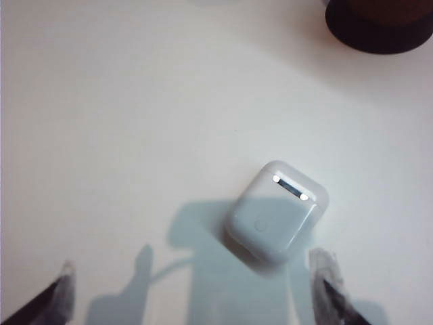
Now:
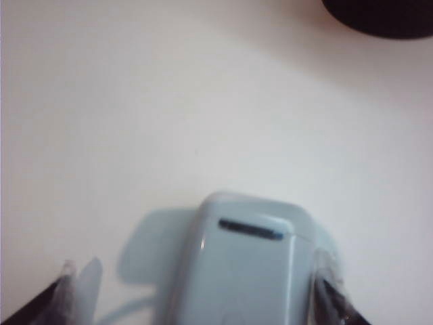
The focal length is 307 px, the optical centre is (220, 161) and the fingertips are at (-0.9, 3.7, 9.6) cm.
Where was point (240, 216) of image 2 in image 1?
[286, 178]
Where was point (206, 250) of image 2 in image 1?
[261, 190]
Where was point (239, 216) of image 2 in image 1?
[285, 177]
